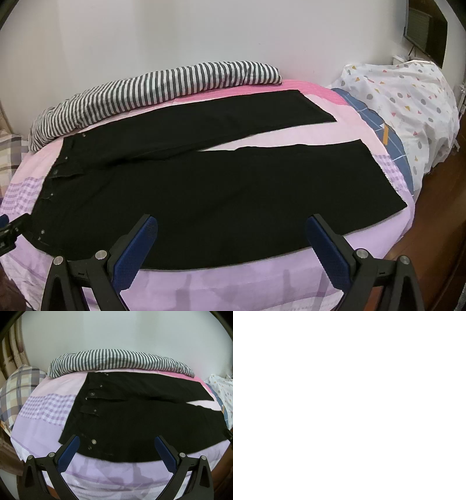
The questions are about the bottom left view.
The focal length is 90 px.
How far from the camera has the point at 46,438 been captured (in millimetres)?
203

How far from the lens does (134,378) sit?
374 millimetres

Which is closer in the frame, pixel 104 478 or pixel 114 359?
pixel 104 478

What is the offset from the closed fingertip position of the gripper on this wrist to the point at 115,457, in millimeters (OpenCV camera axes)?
(-3, 70, 46)

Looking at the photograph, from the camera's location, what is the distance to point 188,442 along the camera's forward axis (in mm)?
187

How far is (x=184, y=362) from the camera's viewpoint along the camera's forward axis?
49.7cm

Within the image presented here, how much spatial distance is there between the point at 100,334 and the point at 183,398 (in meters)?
0.600

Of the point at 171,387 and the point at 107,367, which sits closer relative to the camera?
the point at 171,387

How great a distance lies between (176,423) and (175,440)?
0.195ft

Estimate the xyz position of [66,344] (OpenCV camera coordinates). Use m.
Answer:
(-0.365, -0.472, 0.450)

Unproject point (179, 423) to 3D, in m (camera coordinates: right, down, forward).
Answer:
(0.201, 0.044, 0.232)

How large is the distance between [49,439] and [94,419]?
0.518ft

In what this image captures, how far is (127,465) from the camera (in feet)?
0.551

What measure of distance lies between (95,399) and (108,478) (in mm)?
232

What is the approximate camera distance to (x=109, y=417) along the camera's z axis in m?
0.243

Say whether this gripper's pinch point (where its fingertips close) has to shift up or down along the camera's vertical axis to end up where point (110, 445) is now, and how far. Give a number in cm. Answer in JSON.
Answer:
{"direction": "down", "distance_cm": 4.9}

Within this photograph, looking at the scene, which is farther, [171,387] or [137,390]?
[171,387]

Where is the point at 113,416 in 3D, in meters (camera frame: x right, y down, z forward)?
(-0.008, 0.020, 0.246)

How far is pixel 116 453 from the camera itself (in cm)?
18.2

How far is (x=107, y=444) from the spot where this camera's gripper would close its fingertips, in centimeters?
8.2

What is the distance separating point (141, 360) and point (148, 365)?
0.146 ft

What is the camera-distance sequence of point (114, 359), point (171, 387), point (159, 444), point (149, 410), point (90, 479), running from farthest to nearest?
point (114, 359) → point (171, 387) → point (149, 410) → point (90, 479) → point (159, 444)

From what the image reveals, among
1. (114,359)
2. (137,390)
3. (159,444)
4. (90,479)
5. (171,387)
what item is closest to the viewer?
(159,444)

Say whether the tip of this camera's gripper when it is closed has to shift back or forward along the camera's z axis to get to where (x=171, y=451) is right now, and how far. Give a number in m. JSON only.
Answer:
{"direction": "back", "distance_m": 0.062}

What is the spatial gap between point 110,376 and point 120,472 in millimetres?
361

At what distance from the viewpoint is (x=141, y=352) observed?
1.503 feet

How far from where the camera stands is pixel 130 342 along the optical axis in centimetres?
46.0
